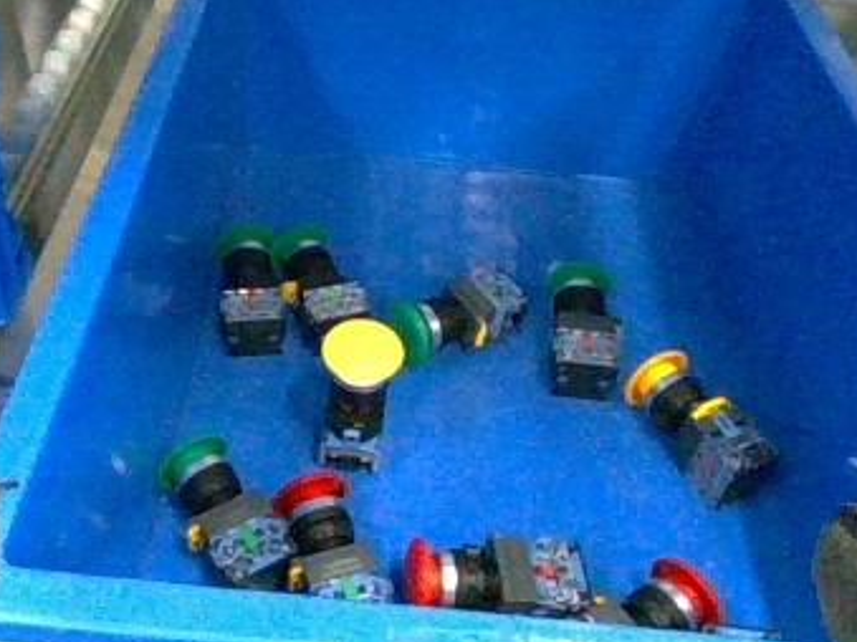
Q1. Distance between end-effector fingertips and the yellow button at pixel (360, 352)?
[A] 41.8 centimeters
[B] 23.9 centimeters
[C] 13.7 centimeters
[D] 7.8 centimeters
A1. [A]

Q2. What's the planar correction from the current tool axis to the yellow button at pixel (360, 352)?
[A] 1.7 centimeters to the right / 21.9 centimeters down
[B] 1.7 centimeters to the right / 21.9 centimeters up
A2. [A]

